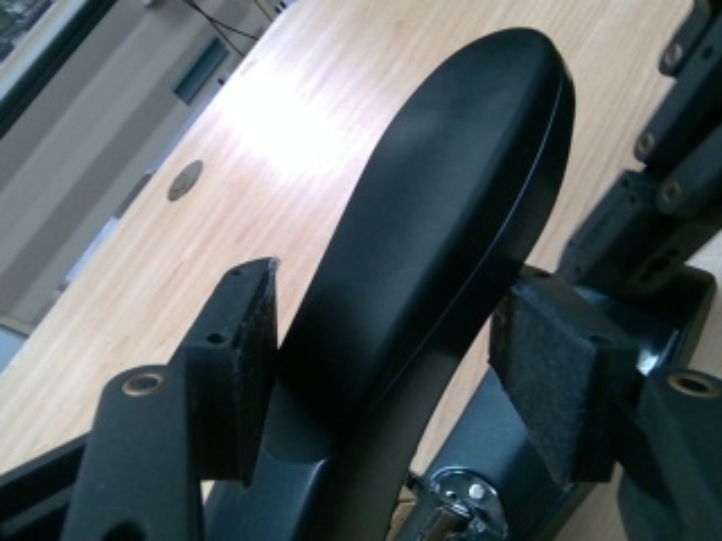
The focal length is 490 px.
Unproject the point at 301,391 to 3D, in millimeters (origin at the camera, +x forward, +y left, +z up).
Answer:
(90, 11, -22)

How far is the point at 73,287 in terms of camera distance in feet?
1.63

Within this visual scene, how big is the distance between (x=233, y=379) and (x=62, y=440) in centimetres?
36.5

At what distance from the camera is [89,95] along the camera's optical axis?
1.29 metres

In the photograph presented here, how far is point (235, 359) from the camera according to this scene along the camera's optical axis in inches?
2.84

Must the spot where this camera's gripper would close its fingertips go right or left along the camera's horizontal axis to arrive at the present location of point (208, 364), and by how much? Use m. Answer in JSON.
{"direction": "left", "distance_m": 0.026}

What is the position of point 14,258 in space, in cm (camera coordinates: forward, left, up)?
(126.4, 93.4, 3.4)

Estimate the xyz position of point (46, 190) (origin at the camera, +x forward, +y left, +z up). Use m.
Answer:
(1.280, 0.856, 0.218)

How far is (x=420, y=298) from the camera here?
0.267ft

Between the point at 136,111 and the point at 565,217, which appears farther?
the point at 136,111

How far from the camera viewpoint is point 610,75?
236 millimetres

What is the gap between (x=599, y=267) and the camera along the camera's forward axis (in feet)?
0.47

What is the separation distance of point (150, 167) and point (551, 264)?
1.49 meters

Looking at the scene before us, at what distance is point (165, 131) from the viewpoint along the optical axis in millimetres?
1456

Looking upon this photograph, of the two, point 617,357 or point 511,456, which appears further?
point 511,456

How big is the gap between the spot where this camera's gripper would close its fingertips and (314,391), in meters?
0.03

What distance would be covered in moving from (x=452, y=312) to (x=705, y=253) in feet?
0.44

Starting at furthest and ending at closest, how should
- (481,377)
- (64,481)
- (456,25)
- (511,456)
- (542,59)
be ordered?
(456,25) → (481,377) → (511,456) → (542,59) → (64,481)

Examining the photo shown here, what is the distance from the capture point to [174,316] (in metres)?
0.35

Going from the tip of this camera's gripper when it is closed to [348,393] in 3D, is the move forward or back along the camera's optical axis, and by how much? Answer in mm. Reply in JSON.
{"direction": "back", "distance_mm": 31}

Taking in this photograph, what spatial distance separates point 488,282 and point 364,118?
10.86 inches

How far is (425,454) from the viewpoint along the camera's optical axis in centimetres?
19.2

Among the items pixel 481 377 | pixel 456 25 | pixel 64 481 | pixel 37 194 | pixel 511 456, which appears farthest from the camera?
pixel 37 194

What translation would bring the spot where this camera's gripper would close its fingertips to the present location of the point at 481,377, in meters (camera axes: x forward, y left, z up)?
(0.081, -0.044, -0.035)

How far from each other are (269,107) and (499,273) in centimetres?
40.2

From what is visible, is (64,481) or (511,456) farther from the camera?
(511,456)

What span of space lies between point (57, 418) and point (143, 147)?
1.24 meters
